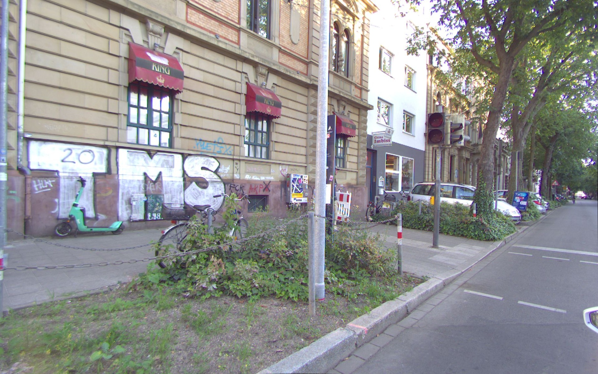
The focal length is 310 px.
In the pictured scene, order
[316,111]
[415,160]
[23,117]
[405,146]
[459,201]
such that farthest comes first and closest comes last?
[415,160] > [405,146] > [459,201] > [23,117] > [316,111]

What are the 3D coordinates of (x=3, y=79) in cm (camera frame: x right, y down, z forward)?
(-544, -193, 560)

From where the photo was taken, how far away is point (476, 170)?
10234 mm

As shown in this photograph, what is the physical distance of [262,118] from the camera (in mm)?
10741

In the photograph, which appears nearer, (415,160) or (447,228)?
(447,228)

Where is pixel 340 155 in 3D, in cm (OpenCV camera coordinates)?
(182, -153, 1423)

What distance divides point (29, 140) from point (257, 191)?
5.83 meters

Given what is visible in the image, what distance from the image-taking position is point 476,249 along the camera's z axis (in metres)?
7.52

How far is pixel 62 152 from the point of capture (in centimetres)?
643

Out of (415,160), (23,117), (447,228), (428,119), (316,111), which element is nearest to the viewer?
(316,111)

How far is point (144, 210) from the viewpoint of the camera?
24.8 ft

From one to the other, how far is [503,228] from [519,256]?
125 inches

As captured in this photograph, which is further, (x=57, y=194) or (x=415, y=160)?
(x=415, y=160)

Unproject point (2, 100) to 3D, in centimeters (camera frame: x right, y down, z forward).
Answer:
(-543, -156, 558)

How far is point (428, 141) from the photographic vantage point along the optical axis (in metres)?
7.44

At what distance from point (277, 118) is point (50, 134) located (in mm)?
6617

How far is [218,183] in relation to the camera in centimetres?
917

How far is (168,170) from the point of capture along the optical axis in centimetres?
808

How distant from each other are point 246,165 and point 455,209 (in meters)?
7.85

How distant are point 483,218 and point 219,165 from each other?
828cm

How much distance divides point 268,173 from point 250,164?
835 millimetres

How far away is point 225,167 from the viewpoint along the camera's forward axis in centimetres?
948

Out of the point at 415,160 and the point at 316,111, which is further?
the point at 415,160
